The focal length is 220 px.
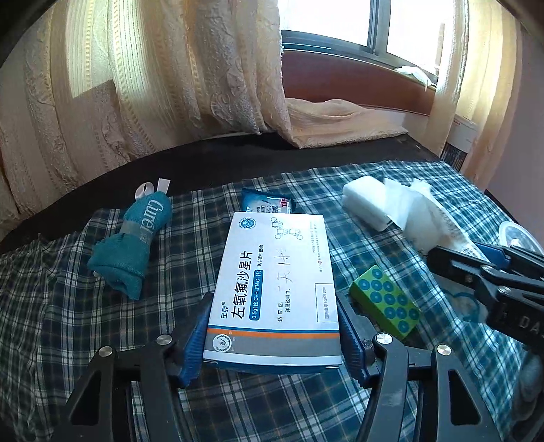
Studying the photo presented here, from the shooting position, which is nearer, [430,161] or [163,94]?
[163,94]

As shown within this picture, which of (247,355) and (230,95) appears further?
(230,95)

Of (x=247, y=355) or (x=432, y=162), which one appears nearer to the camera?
(x=247, y=355)

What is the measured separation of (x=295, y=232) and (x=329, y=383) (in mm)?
104

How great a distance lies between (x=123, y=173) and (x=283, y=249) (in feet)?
1.026

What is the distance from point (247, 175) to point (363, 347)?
0.248m

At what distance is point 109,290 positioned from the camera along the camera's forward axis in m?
0.154

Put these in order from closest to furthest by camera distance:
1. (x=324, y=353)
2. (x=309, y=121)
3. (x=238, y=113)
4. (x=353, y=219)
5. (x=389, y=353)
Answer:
(x=389, y=353) < (x=324, y=353) < (x=353, y=219) < (x=238, y=113) < (x=309, y=121)

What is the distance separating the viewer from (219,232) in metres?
0.208

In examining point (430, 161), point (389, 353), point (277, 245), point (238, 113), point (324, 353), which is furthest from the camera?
point (430, 161)

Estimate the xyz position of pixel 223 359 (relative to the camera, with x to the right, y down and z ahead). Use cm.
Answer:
(-2.2, 6.1, 8.1)

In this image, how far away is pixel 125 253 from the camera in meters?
0.144

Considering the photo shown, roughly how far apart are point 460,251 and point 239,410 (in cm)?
18.0

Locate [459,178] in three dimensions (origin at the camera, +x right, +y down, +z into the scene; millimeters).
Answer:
(395, -102, 329)

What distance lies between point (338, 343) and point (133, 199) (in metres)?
0.281

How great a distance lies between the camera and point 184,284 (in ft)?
0.540

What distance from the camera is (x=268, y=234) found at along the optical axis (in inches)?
5.30

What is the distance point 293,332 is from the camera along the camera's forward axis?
0.297ft

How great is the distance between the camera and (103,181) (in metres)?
0.281

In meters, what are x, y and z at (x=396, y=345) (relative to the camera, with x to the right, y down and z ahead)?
(0.048, 0.047, 0.063)

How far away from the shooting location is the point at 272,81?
248mm

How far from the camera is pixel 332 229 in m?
0.212

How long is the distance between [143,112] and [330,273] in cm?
30.7
